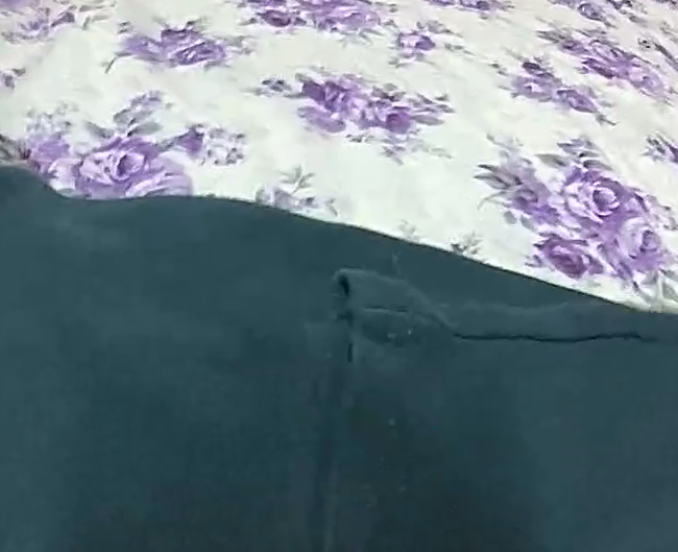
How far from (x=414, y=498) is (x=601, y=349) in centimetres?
6.8

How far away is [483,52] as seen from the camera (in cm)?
28.9

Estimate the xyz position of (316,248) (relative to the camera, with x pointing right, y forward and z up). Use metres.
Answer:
(-0.005, 0.153, 0.006)

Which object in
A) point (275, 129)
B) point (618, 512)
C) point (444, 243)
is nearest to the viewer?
point (618, 512)

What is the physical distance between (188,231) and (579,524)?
0.108 metres

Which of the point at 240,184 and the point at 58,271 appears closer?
the point at 58,271

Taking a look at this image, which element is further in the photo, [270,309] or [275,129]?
[275,129]

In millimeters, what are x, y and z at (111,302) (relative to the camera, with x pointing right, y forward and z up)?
(-48, 129, -5)

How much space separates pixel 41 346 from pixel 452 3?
0.988ft

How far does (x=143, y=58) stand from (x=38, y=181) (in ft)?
0.318

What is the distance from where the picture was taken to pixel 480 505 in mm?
116

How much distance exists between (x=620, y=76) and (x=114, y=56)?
24.9 cm

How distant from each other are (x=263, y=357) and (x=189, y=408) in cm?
1.9

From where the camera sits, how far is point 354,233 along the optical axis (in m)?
0.160

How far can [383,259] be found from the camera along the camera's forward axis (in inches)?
6.10

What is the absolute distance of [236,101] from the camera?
21.7 cm

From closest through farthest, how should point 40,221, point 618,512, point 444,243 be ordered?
1. point 618,512
2. point 40,221
3. point 444,243

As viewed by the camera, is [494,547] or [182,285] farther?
[182,285]

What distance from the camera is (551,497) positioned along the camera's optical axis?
0.121 meters

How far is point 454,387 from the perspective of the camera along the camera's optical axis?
132 mm

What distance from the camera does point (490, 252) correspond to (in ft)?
0.613

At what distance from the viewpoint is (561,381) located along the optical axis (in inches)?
5.57

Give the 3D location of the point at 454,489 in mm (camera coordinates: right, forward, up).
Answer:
(23, 116, -39)
